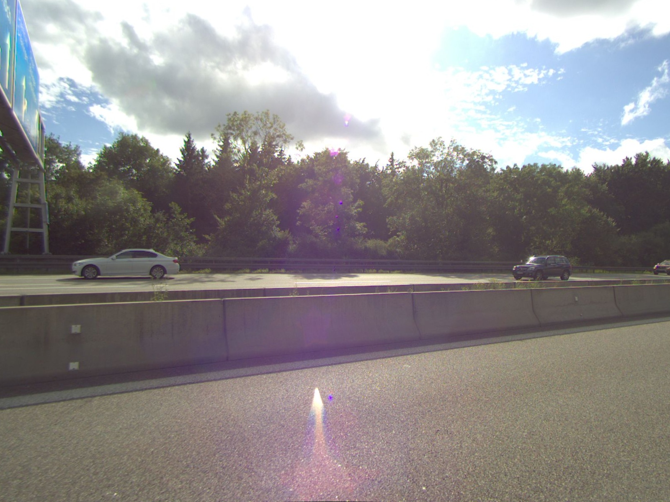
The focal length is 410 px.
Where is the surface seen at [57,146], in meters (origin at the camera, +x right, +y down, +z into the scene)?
(-29.49, -10.68, 43.89)

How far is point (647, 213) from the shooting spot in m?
77.6

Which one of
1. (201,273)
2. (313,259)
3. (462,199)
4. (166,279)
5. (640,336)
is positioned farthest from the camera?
(462,199)

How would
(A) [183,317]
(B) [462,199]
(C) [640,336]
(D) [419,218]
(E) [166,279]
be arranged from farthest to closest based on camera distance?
(B) [462,199] > (D) [419,218] > (E) [166,279] > (C) [640,336] > (A) [183,317]

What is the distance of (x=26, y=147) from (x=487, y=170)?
43364mm

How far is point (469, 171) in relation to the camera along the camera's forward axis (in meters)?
45.6

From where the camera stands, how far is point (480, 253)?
4577 centimetres

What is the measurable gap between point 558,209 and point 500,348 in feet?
183

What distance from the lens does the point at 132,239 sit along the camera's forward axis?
102 ft

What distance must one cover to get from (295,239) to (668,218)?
65361mm

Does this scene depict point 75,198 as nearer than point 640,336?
No

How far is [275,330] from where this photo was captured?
20.3 feet

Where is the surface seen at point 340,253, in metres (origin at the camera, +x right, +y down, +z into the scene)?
(0.47, 0.23, 37.64)

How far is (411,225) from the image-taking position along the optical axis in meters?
44.3

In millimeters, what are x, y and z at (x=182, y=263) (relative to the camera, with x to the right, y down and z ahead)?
(-7955, 617, 21516)

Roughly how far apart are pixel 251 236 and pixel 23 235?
1653cm

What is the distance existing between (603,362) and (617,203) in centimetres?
8228

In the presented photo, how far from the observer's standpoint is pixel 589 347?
6.79 metres

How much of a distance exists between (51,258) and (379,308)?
25.2 meters

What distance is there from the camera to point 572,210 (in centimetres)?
5420

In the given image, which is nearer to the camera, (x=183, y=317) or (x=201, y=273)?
(x=183, y=317)

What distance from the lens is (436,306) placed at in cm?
797

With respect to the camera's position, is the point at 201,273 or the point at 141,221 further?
the point at 141,221
